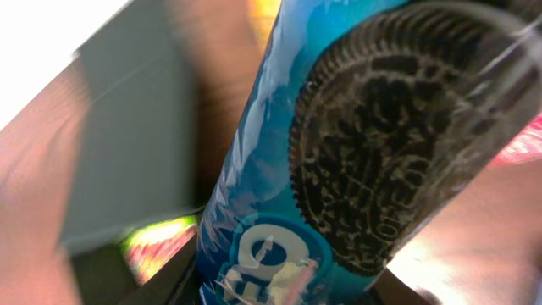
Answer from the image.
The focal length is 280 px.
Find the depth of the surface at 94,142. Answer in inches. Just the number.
12.6
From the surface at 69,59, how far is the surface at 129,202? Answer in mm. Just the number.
268
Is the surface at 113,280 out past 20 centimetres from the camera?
yes
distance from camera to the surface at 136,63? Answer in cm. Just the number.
31.8
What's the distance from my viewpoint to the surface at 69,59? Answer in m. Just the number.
0.379
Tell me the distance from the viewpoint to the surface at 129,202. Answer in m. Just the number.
0.245
